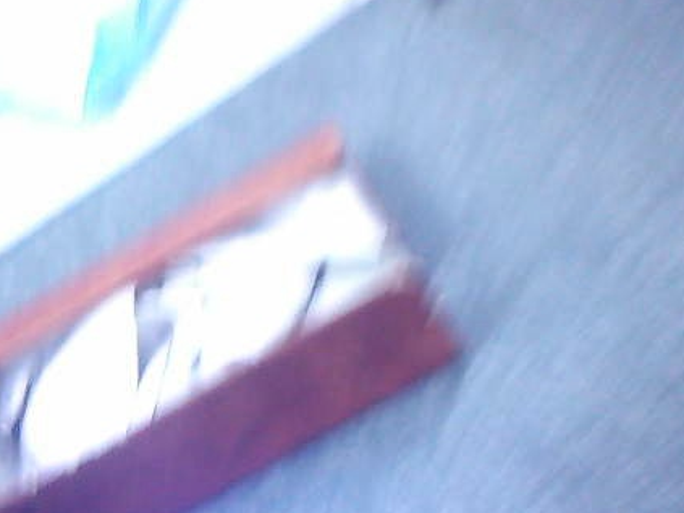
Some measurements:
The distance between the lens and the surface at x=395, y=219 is 26.9 centimeters.
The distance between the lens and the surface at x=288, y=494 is 22.8 centimeters.
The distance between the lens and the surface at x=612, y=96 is 26.3 centimeters.
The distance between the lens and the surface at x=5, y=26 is 37.2 centimeters.
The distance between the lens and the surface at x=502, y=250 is 24.7 centimeters.
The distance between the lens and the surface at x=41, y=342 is 25.8 centimeters.
